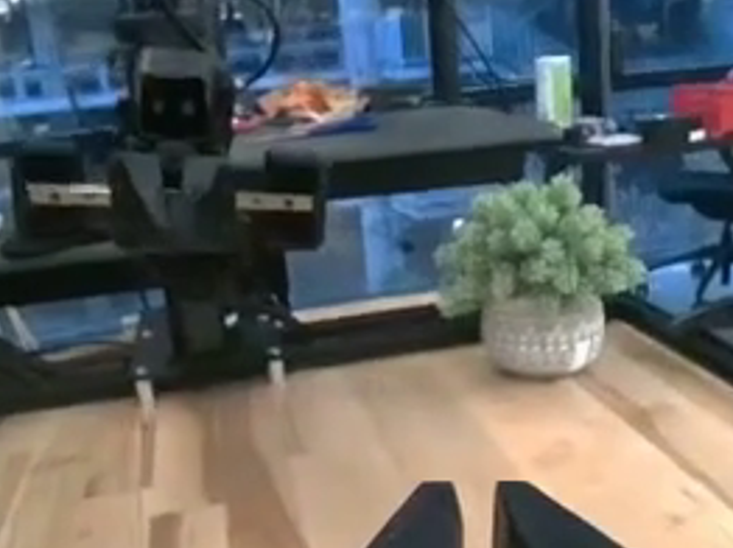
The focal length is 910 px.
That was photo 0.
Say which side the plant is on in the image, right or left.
right
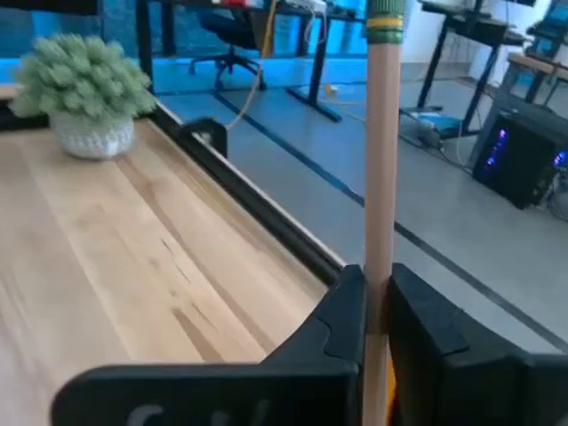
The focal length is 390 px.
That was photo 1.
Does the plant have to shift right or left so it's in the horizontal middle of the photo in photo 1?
right
